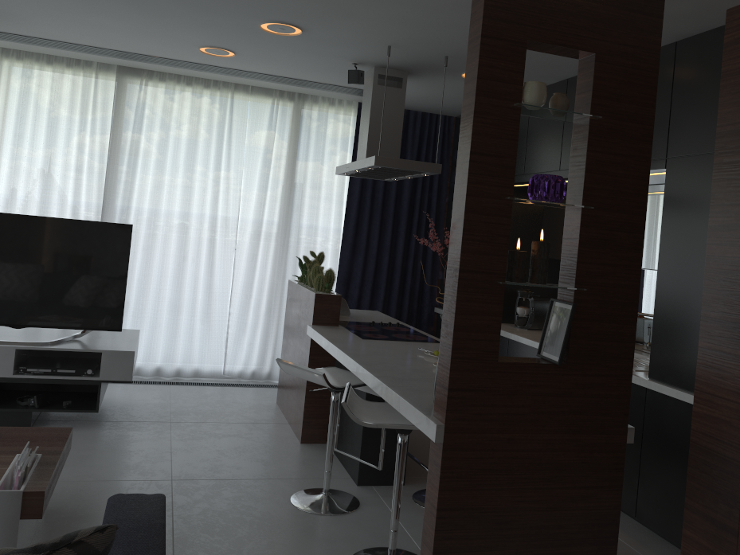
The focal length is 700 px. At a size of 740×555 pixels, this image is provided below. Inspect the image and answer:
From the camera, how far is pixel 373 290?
648 centimetres

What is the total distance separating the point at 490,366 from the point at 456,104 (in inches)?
154

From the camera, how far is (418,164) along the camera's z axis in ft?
14.3

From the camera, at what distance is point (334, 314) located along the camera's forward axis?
15.1ft

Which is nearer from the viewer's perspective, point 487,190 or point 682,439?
point 487,190

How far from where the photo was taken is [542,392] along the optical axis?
250 cm

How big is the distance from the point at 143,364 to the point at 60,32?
272 cm

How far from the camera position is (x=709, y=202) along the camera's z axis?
11.0ft

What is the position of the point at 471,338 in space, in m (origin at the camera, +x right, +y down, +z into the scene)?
(0.34, 0.20, 2.41)

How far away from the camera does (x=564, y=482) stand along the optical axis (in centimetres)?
255

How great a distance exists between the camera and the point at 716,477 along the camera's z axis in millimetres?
3052

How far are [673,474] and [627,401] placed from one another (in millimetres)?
1166

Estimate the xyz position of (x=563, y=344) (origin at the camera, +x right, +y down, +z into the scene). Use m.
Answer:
(0.68, 0.23, 2.47)

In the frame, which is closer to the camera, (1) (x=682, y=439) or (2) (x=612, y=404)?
(2) (x=612, y=404)

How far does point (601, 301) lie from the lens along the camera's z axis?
2539 millimetres

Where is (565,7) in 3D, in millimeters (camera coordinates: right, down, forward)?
(691, -953, 2408)

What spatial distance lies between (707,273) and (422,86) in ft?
9.35

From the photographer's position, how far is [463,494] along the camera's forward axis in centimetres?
245

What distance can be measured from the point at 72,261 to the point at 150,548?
306 centimetres

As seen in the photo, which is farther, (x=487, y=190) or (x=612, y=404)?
(x=612, y=404)

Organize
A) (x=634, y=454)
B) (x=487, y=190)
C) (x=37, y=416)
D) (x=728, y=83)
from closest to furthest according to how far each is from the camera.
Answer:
(x=487, y=190)
(x=728, y=83)
(x=634, y=454)
(x=37, y=416)

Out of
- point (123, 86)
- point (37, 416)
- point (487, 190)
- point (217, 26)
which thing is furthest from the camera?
point (123, 86)

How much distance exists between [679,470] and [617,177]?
1.71 meters
